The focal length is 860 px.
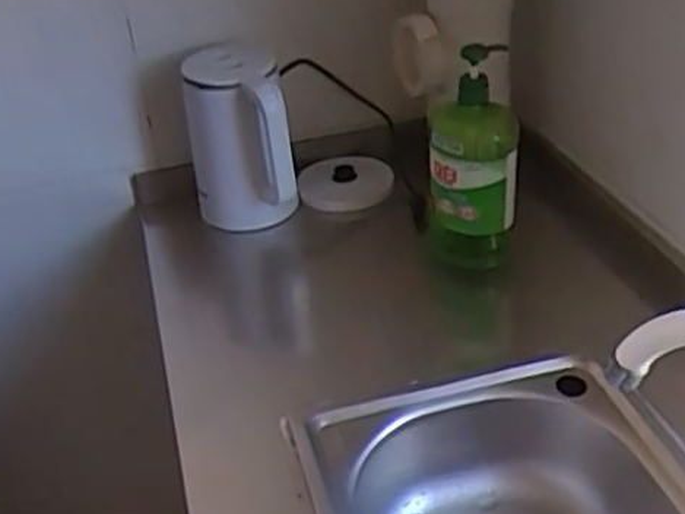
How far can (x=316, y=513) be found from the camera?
2.617 feet

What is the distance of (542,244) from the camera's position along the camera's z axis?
1062mm

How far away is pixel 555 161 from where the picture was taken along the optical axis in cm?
102.6

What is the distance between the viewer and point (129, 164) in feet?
4.340

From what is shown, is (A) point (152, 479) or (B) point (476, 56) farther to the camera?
(A) point (152, 479)

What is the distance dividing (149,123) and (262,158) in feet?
0.748

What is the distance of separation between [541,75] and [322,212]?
0.370 m

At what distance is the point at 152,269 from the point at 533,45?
0.701 m

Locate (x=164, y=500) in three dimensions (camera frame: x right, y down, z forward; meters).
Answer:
(-0.334, 0.456, 1.600)

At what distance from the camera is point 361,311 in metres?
1.205

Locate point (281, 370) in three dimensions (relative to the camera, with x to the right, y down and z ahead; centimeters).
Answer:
(-9.3, 17.1, 129.4)

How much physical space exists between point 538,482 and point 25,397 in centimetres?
108.5

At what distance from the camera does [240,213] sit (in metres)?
1.215

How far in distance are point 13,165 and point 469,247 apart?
0.815 metres

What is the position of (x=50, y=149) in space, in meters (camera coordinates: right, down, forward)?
(-0.475, -0.175, 1.376)

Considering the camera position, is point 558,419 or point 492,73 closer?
point 558,419

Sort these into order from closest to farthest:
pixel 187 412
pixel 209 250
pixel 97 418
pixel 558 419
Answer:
pixel 558 419, pixel 209 250, pixel 187 412, pixel 97 418

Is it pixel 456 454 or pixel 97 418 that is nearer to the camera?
pixel 456 454

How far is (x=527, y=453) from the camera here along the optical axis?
0.930 meters

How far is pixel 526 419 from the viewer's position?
0.913 m

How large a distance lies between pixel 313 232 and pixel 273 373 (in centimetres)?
22.2

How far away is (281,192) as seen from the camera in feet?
3.763

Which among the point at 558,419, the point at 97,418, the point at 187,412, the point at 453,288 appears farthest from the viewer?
the point at 97,418
